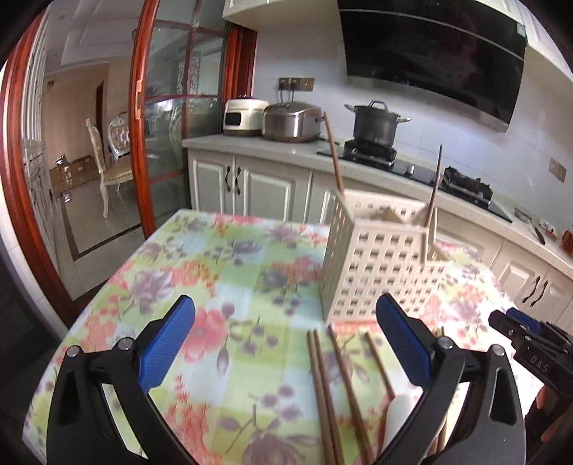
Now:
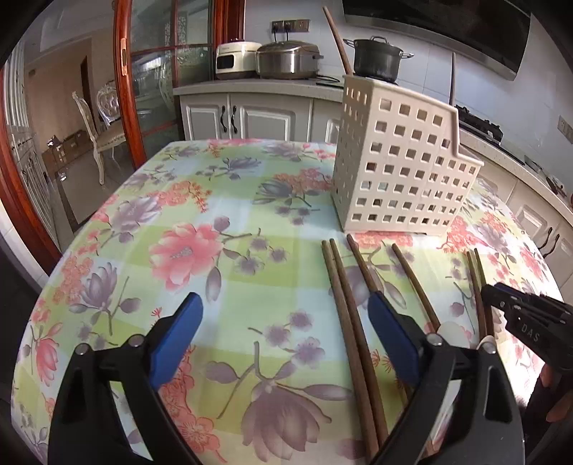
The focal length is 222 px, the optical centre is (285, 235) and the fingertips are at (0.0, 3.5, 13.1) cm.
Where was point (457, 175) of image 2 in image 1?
[424, 278]
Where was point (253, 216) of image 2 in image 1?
[253, 305]
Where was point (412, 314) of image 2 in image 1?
[373, 389]
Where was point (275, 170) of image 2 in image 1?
[274, 258]
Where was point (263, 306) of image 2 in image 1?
[259, 380]
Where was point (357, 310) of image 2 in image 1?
[329, 385]
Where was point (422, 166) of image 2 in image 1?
[393, 275]
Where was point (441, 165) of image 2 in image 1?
[410, 272]
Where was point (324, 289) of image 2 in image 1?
[305, 370]
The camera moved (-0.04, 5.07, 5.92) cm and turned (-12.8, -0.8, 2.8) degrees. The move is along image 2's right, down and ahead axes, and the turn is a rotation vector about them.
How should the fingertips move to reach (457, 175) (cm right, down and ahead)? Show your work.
In image 1: (424, 278)
Lens distortion: too large to triangulate
Depth by eye ≈ 16.4 cm
Right of the camera ≈ 17.0 cm
Down from the camera ≈ -5.9 cm
From the fingertips = (right, down, depth) - fingertips = (17.0, -5.9, 16.4) - (0.0, 3.5, 13.1) = (17.0, -9.4, 3.3) cm
Would closing now pinch that exact spot? no
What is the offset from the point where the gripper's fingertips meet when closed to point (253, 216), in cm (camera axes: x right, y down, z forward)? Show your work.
In image 1: (253, 305)
Lens distortion: too large to triangulate
Depth by eye ≈ 23.6 cm
Right of the camera = (x - centre x) × depth / focal length = (253 - 285) × 23.6 / 222 = -3.4 cm
Down from the camera = (y - centre y) × depth / focal length = (216 - 235) × 23.6 / 222 = -2.0 cm
From the fingertips = (right, down, depth) - fingertips = (-3.4, -2.0, 23.6) - (0.0, 3.5, 13.1) = (-3.4, -5.5, 10.5) cm
Would closing now pinch that exact spot? no
